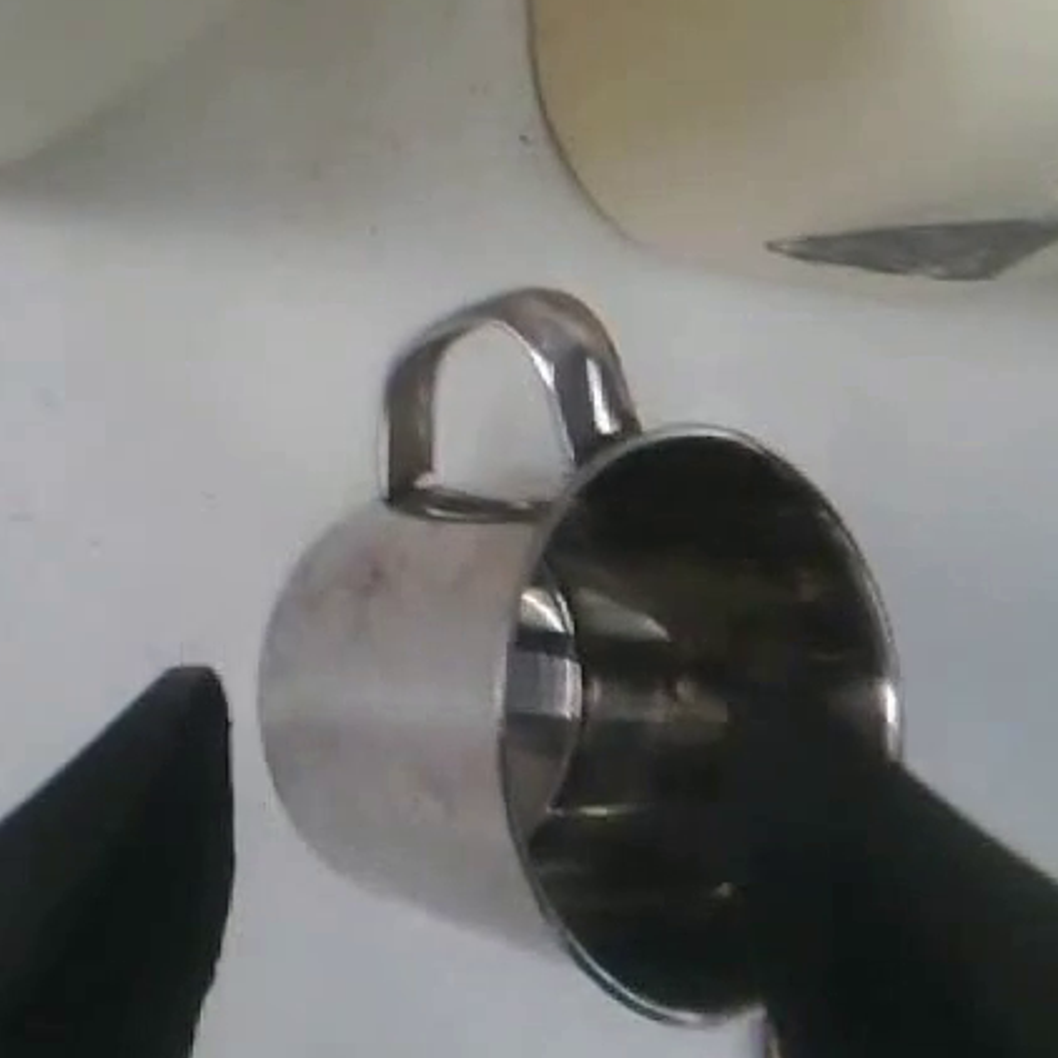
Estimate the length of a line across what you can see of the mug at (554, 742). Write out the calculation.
True span: about 8.4 cm
Opposite edges: (466, 923), (707, 430)
Apparent span = sqrt((707 - 466)^2 + (923 - 430)^2) = 549 px
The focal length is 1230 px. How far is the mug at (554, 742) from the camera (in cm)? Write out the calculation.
Depth = focal length * true span / apparent span = 1230 * 8.4 / 549 = 18.8 cm
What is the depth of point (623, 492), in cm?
21.2
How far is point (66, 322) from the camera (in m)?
0.23
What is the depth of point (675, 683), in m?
0.23
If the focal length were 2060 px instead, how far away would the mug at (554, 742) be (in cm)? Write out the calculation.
Depth = focal length * true span / apparent span = 2060 * 8.4 / 549 = 31.5 cm
